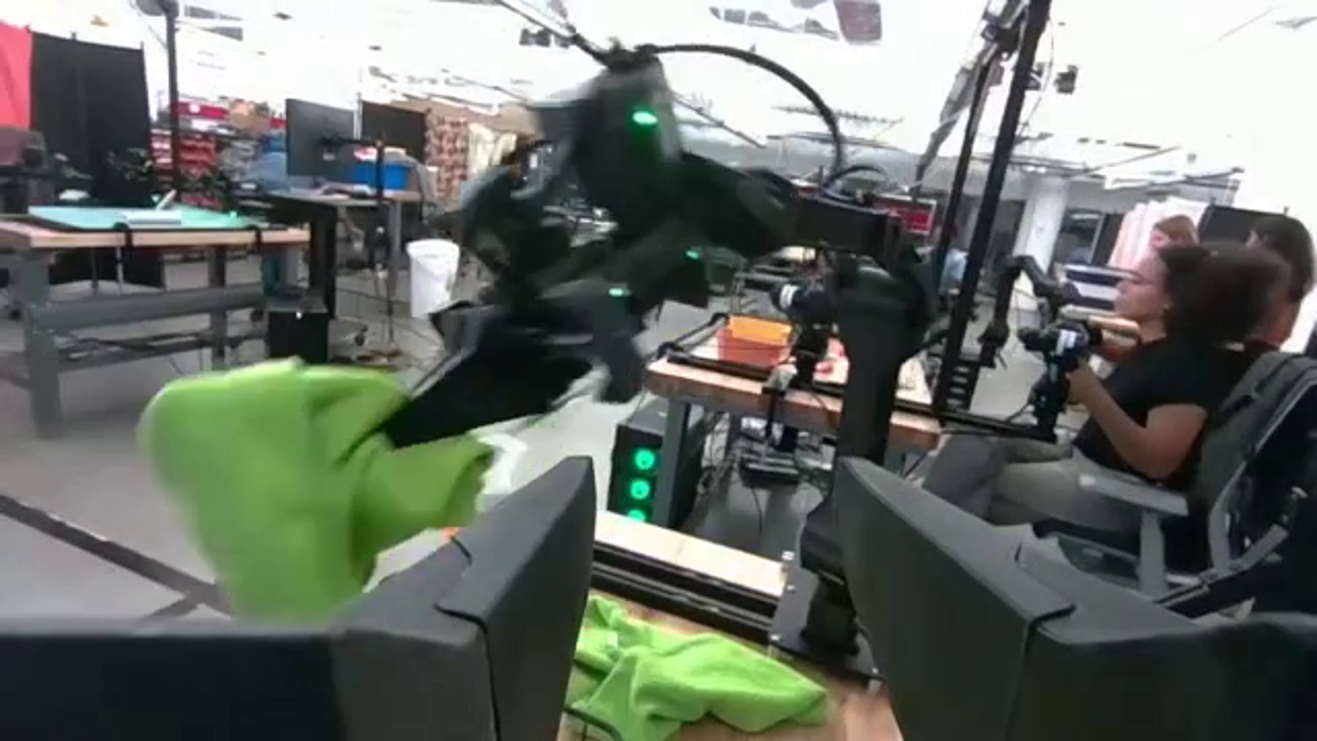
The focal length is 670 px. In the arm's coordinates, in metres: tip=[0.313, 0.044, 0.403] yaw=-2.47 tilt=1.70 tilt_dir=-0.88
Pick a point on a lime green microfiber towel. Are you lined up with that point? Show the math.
Lime green microfiber towel: pixel (303, 497)
Where the gripper would land if it went straight down: below the image
Error right in the image ≈ -0.155 m
Error up in the image ≈ 0.167 m
Image right, in the arm's axes = (cos(yaw), sin(yaw)) = (cos(-2.47), sin(-2.47)) = (-0.783, -0.622)
Image up, in the arm's axes = (-sin(yaw), cos(yaw)) = (0.622, -0.783)
Move = error right * image right + error up * image up = -0.155 * (-0.783, -0.622) + 0.167 * (0.622, -0.783) = (0.225, -0.034) m
New position = tip + move = (0.313, 0.044) + (0.225, -0.034) = (0.538, 0.010) m
Distance to move = sqrt(0.225^2 + (-0.034)^2) = 0.228 m
Lined up (within 0.02 m)? 0.228 >= 0.02, so no
